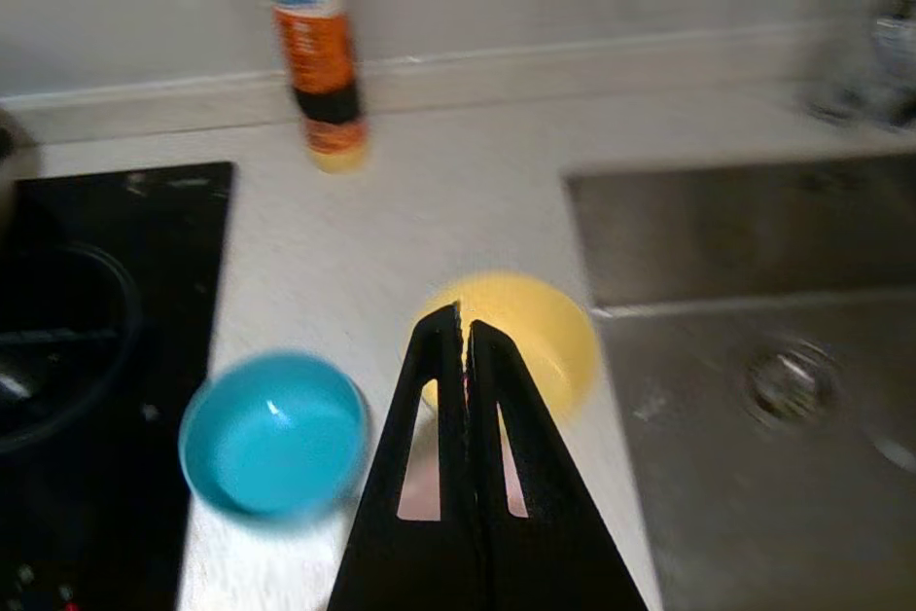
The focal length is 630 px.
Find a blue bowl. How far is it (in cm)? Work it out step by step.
Position in the image: (273, 439)
Endpoints: (254, 521), (297, 351)
Span in the image = sqrt((297 - 254)^2 + (521 - 351)^2) = 175 px
Real span: about 10.8 cm
Distance from the camera = focal length * real span / span in the image = 630 * 10.8 / 175 = 38.9 cm
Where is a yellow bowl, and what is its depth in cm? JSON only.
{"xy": [541, 332], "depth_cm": 44.4}
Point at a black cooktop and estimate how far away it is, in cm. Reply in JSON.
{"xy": [17, 389], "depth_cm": 44.6}
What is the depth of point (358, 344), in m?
0.453
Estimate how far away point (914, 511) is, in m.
0.384
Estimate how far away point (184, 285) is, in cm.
49.5
